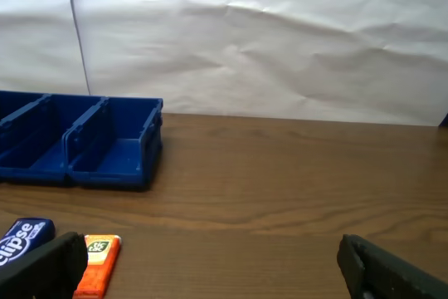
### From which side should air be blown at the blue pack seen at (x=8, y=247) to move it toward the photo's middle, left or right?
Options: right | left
left

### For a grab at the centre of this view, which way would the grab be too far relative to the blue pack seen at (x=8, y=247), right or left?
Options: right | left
right

